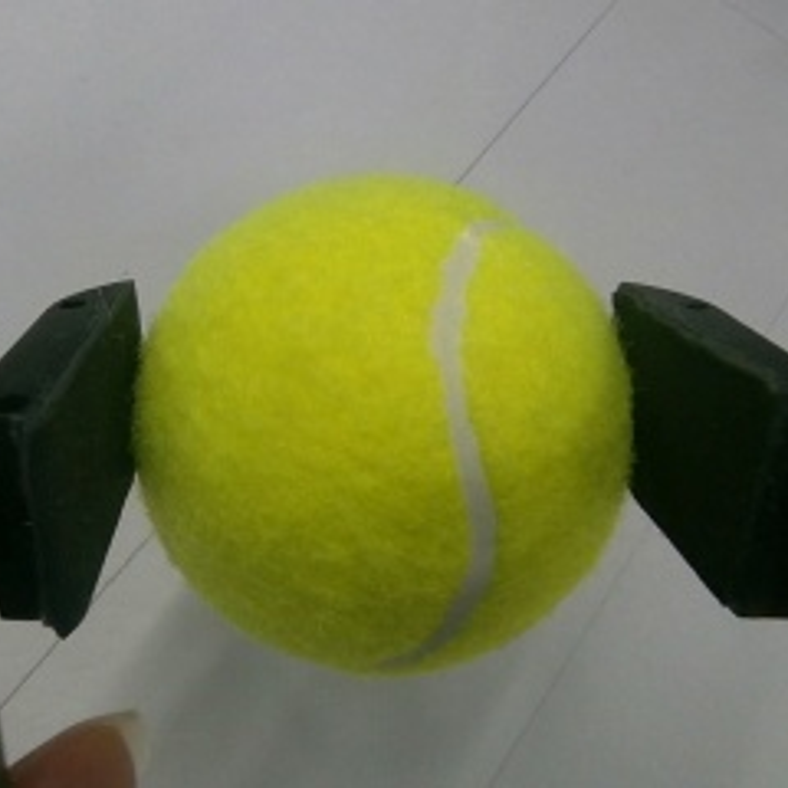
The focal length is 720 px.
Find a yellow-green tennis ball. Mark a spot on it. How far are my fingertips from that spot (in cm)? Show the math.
Where the fingertips would meet: pixel (359, 363), depth ≈ 10.8 cm
Yellow-green tennis ball: pixel (382, 428), depth ≈ 8.1 cm
Forward = object depth − fingertip depth = 8.1 − 10.8 = -2.7 cm
Right of the fingertips ≈ 0.1 cm
Down from the fingertips ≈ 0.9 cm
Distance = √(forward² + right² + down²) = √((-2.7)² + 0.1² + 0.9²) = 2.8 cm
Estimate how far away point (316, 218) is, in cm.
9.3
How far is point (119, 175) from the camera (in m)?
0.19
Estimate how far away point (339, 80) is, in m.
0.21
